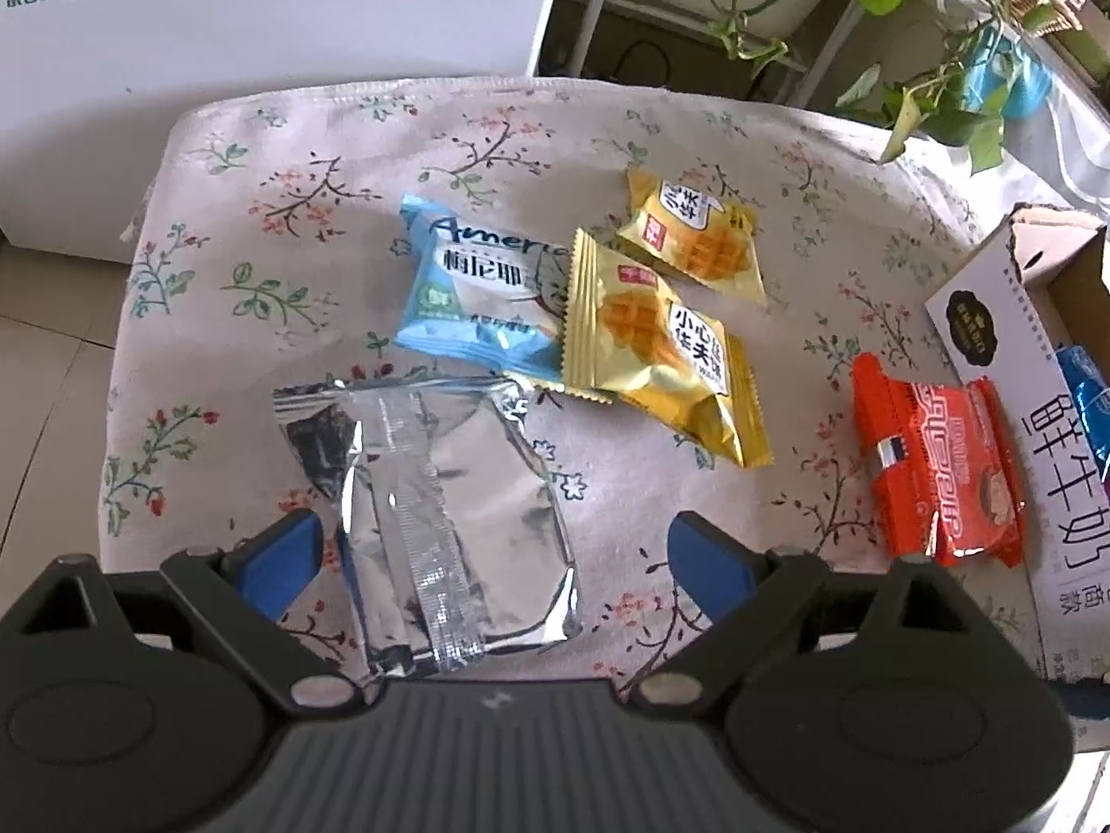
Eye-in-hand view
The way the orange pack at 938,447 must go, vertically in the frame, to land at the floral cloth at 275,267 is up.
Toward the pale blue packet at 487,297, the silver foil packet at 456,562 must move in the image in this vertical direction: up.
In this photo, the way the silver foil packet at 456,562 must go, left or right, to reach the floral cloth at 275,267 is left.
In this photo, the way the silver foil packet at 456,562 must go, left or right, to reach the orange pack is right.
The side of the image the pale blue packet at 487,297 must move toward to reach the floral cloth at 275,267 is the left.
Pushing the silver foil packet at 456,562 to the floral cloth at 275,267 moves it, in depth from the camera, farther
